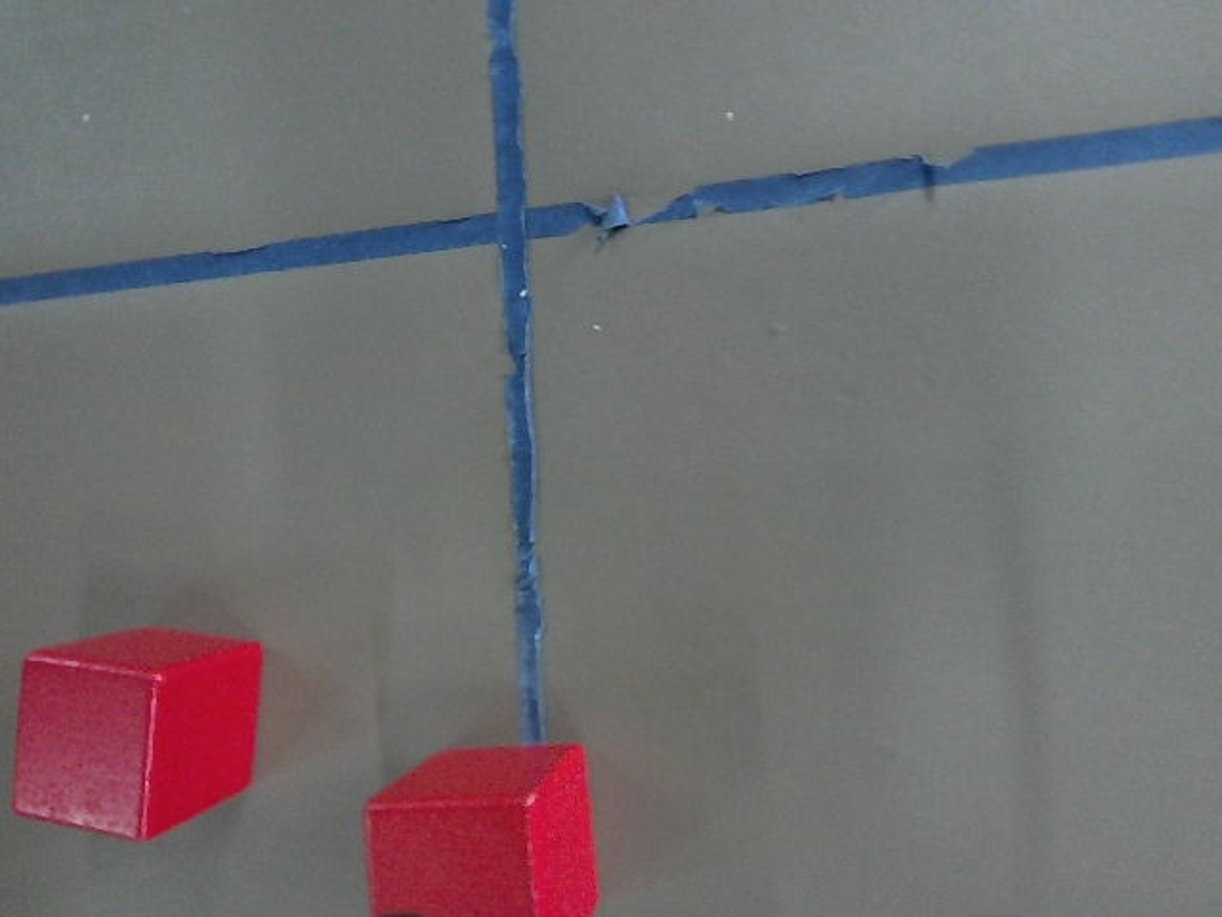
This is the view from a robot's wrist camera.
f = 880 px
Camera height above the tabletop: 26.9 centimetres.
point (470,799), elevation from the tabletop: 5.1 centimetres.
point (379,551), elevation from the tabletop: 0.0 centimetres.
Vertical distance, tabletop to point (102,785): 5.2 centimetres.
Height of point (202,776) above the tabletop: 2.9 centimetres.
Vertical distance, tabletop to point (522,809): 5.2 centimetres.
